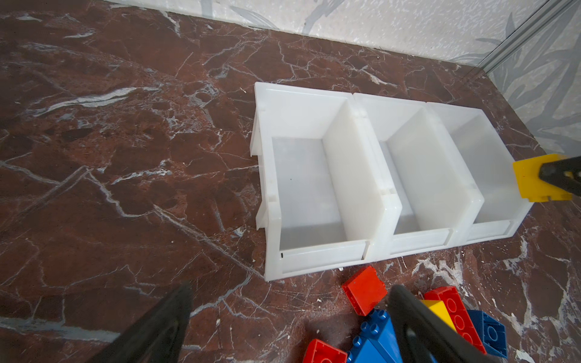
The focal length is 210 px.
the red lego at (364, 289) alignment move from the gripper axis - right 8.3 cm / down 11.1 cm
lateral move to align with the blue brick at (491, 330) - right 23.9 cm
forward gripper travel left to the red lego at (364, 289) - 8.7 cm
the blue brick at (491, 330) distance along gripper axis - 7.6 cm
